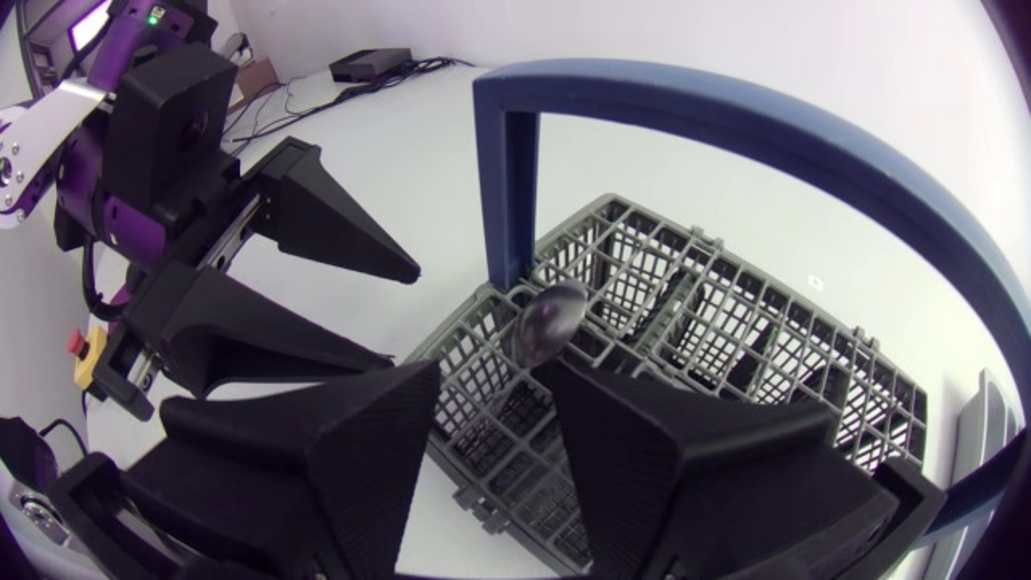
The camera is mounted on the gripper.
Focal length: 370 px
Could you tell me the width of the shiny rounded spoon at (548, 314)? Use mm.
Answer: 22 mm
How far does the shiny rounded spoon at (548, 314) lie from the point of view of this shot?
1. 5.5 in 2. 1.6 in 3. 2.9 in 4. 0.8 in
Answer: 1.
